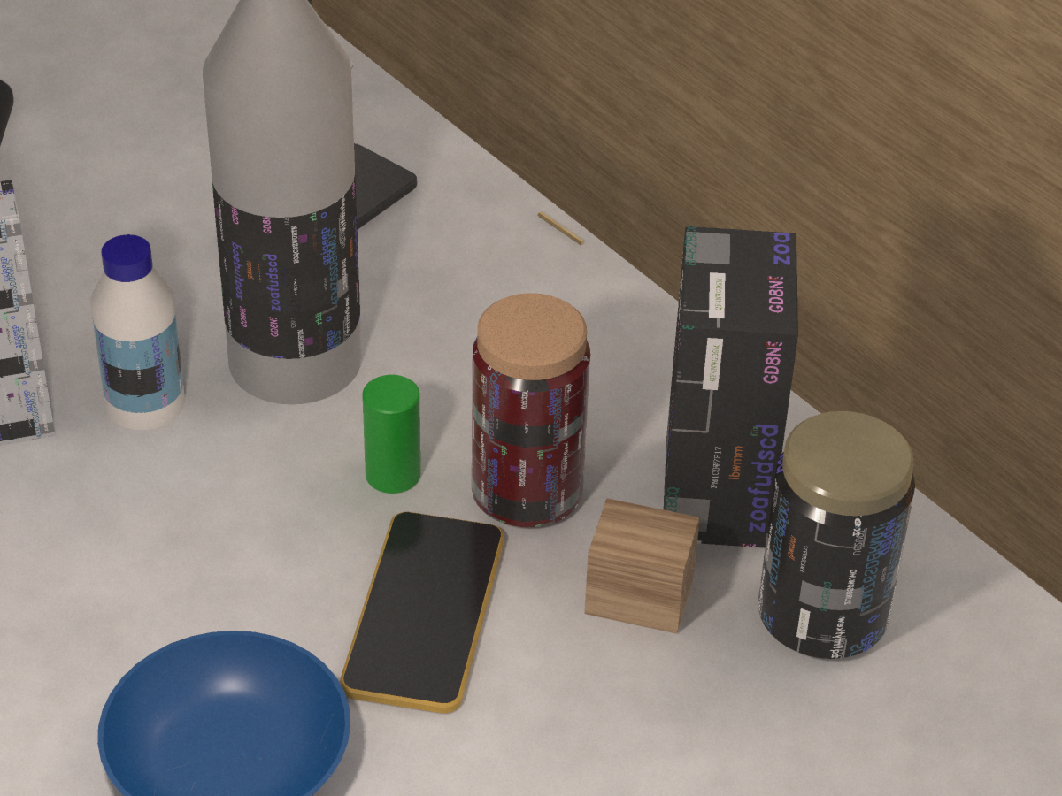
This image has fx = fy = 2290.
**What's the camera's distance to the block seen at column 641, row 565? Tell me briefly.**
Roughly 1.32 m.

**How far is pixel column 334, row 415 from where the picture was taken? Tell me briefly.**
Close to 1.48 m.

**Quick one: depth of the bowl seen at column 225, row 720? Tell me briefly.**
1.29 m, roughly.

**Let me know the depth of the jar seen at column 529, row 409. Tell me briefly.**
1.34 m, roughly.

**From where this photo was taken, how far away is pixel column 198, row 756? Answer in a sentence.**
I'd estimate 1.27 m.

**Kindly provide the distance between the bowl seen at column 225, row 720 and the cylinder seen at column 392, row 433. Tell me briefly.**
Somewhere around 0.21 m.

